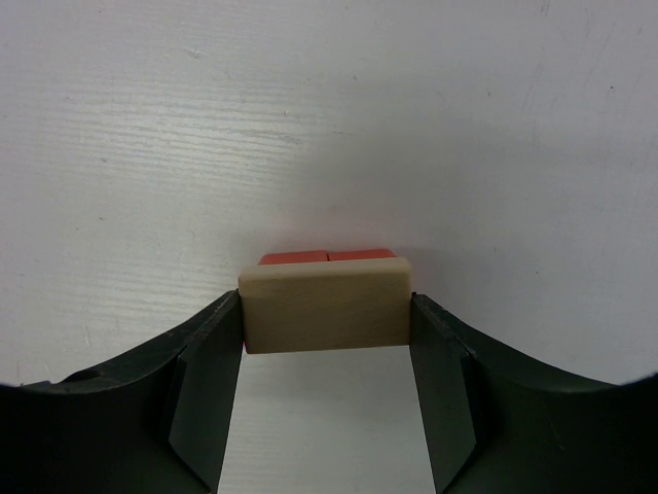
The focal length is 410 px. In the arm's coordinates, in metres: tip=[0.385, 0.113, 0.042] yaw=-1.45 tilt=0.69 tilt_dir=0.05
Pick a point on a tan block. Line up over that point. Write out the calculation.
Tan block: pixel (325, 306)
Where the gripper would land: (325, 302)
Offset right in the picture ≈ -0.001 m
Offset up in the picture ≈ 0.000 m
Picture right, in the arm's axes = (cos(yaw), sin(yaw)) = (cos(-1.45), sin(-1.45)) = (0.121, -0.993)
Picture up, in the arm's axes = (-sin(yaw), cos(yaw)) = (0.993, 0.121)
Move = offset right · picture right + offset up · picture up = -0.001 · (0.121, -0.993) + 0.000 · (0.993, 0.121) = (0.000, 0.001) m
Target = tip + move = (0.385, 0.113) + (0.000, 0.001) = (0.385, 0.114) m
Distance to move = √(0.000² + 0.001²) = 0.001 m
Lined up before the move (within 0.02 m)? 0.001 < 0.02, so yes
